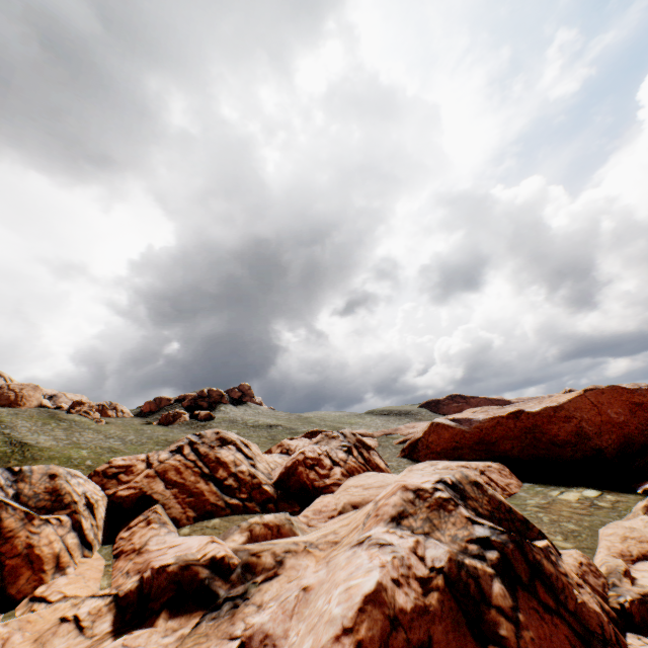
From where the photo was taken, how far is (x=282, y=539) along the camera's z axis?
2173 centimetres

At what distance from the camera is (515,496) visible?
31844 mm

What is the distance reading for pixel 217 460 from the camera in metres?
32.2

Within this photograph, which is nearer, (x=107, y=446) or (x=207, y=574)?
(x=207, y=574)

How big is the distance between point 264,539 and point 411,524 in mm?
11530

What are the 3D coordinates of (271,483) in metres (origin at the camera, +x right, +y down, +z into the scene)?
(-5.30, 16.20, 32.91)

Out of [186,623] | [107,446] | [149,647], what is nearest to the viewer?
[149,647]

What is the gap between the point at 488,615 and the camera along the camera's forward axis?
10633mm

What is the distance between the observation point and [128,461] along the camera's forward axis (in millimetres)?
31219

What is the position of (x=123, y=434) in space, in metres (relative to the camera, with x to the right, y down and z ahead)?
(-37.99, 20.96, 61.25)

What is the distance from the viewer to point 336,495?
2852 cm

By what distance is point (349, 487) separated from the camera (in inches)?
1168

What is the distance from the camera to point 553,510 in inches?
1102

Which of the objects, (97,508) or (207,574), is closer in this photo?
(207,574)

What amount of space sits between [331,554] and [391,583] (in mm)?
6346

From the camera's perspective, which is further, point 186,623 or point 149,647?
point 186,623

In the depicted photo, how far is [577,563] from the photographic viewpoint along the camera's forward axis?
608 inches

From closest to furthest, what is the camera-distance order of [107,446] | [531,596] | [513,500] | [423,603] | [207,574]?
[423,603]
[531,596]
[207,574]
[513,500]
[107,446]

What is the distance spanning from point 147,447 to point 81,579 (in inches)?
1525

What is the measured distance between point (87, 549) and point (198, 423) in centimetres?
5119

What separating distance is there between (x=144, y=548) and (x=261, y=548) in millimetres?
9402

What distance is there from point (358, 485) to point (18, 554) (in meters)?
23.6

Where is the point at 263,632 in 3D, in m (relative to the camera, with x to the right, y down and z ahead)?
(-2.30, 11.75, 12.35)
